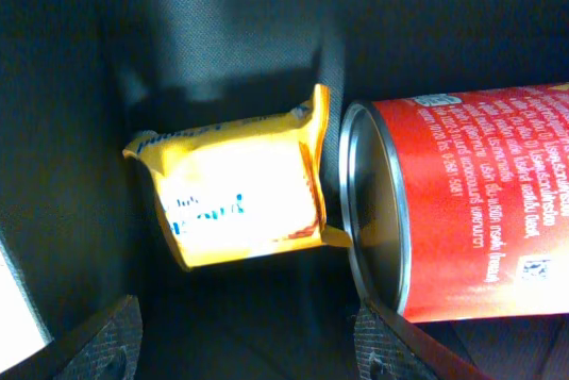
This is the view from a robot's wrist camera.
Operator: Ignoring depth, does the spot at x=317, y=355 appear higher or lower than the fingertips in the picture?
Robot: Lower.
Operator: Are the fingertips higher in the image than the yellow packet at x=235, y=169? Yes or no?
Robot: No.
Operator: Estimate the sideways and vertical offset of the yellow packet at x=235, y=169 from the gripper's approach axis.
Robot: 3 millimetres to the left; 29 millimetres up.
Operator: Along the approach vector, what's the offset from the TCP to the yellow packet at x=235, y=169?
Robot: 33 millimetres.
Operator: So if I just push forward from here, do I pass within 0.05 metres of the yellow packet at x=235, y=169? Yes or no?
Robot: Yes.
